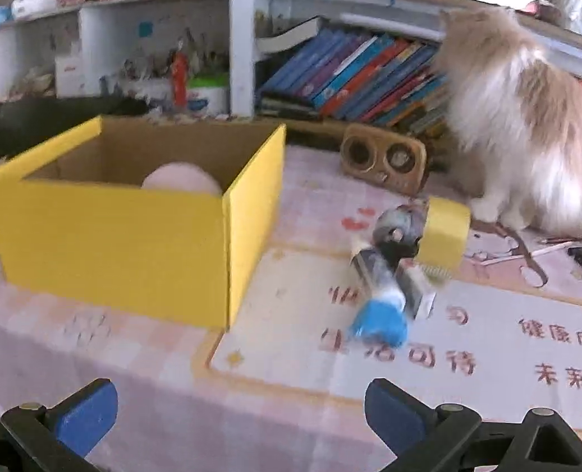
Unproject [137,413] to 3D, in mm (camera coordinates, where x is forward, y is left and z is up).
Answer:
(293, 120, -139)

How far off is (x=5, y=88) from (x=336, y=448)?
1291 millimetres

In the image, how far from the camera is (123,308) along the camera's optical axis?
1.091 feet

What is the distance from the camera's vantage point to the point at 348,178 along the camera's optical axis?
64.8cm

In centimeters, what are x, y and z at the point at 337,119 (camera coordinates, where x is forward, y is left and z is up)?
(82.4, -9.7, 23.7)

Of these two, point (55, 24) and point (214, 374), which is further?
point (55, 24)

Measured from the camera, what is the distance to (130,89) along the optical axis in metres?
0.934

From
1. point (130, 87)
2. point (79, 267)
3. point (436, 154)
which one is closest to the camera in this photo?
point (79, 267)

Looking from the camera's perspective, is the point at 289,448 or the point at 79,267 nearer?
the point at 289,448

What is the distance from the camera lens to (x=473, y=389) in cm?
29.0

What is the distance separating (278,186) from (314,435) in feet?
0.966

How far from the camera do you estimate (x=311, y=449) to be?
258 mm

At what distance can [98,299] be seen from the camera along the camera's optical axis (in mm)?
332

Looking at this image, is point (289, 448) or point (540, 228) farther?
point (540, 228)

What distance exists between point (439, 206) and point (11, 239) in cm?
39.7

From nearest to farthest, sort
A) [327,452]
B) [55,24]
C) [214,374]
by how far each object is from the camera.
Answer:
1. [327,452]
2. [214,374]
3. [55,24]

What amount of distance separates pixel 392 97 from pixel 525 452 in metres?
0.802

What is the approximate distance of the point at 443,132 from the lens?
2.586 ft

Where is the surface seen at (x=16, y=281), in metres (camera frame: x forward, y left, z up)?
(0.343, 0.265, -0.039)

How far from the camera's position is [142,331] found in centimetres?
31.6

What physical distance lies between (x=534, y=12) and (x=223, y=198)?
682 mm

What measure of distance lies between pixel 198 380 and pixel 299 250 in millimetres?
202

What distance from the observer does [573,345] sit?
1.123 feet
